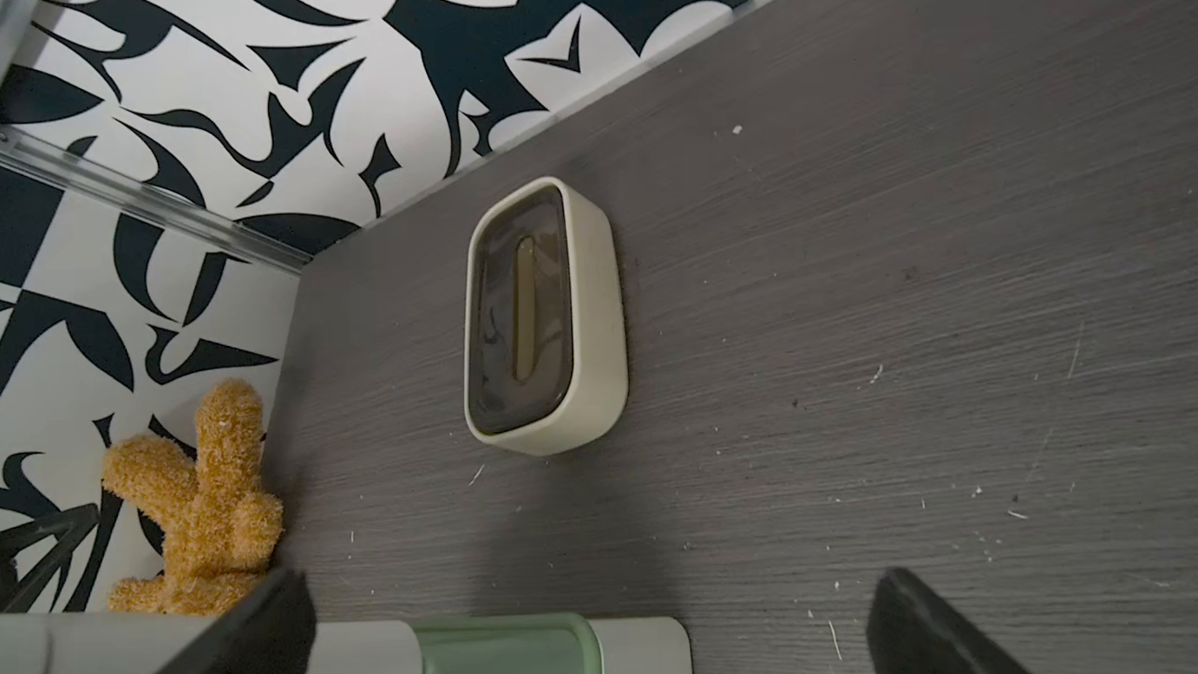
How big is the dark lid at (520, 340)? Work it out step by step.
Actual size: about 18.0 cm
Edges: (520, 200), (520, 427)
Size in pixels = 427 - 200 = 227 px
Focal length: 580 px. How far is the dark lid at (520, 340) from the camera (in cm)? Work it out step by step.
Distance from the camera = focal length * actual size / size in pixels = 580 * 18.0 / 227 = 46.0 cm
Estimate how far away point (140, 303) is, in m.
0.769
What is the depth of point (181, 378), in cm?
78.4
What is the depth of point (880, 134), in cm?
39.4
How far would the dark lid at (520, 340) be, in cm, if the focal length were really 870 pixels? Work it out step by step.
Distance from the camera = focal length * actual size / size in pixels = 870 * 18.0 / 227 = 69.0 cm
